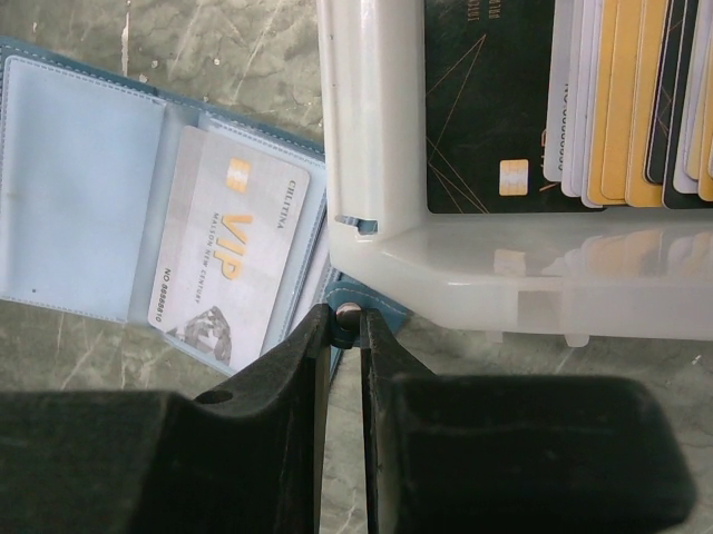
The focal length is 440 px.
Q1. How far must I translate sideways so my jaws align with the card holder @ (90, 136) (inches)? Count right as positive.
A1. -3.8

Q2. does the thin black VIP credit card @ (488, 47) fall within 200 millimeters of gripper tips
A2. Yep

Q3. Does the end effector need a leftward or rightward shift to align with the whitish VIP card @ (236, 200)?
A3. left

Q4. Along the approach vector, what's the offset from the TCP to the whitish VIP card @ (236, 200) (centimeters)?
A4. 3.6

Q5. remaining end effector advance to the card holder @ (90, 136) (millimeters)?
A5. 54

